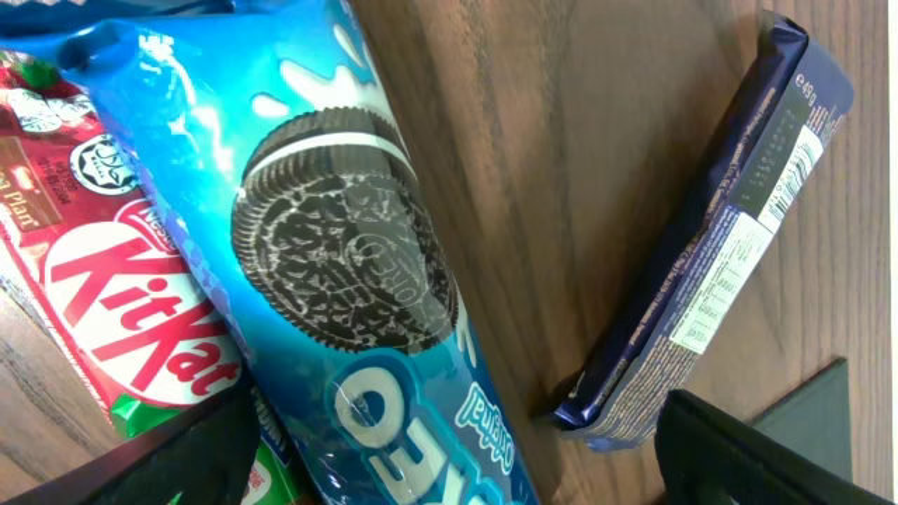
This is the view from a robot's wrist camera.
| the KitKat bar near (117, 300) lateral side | left |
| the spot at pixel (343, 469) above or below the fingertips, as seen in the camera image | below |
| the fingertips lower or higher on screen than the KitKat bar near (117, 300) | lower |
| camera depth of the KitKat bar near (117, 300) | 80 mm |
